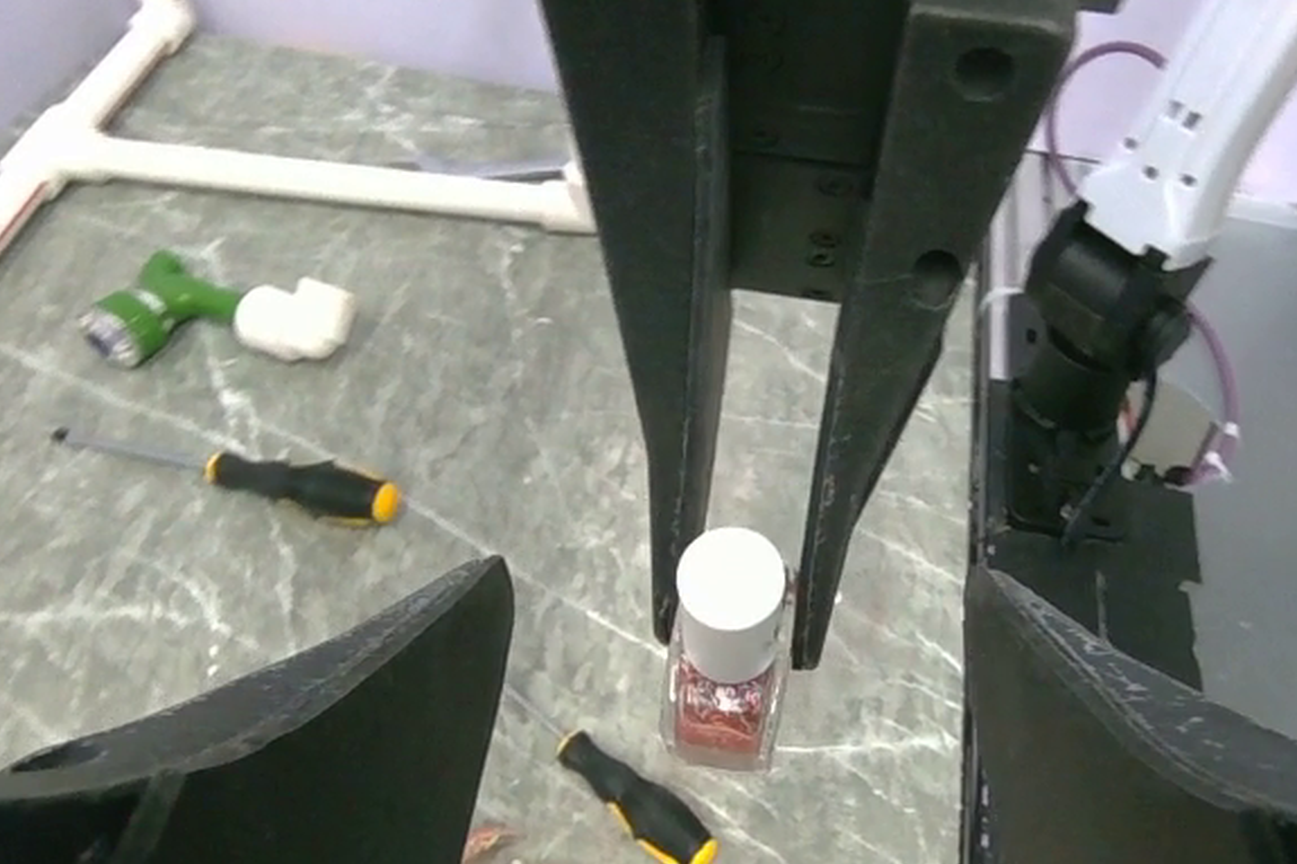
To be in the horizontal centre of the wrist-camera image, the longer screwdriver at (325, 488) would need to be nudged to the right.
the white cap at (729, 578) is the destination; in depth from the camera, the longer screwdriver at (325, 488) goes closer
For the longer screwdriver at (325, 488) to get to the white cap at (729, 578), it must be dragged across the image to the right.
